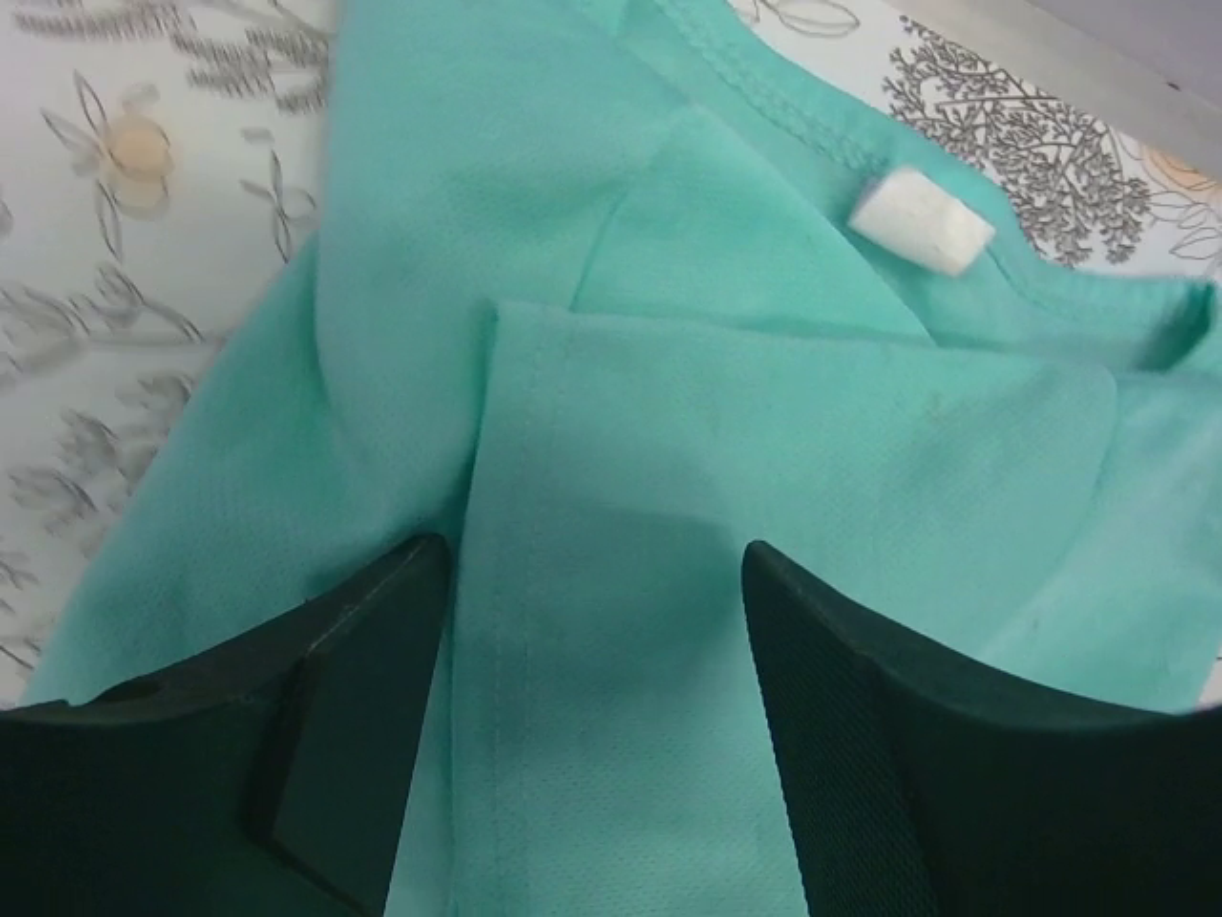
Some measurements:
Say the depth of the cloth @ column 329, row 438. (Unit: cm)
Answer: 14.4
Please estimate the real-world length of the small white tag, taking its longest visible dimension. (Unit: cm)
Answer: 3.0
Judging by the image, how wide do you think the small white tag is (cm)?
Answer: 1.6
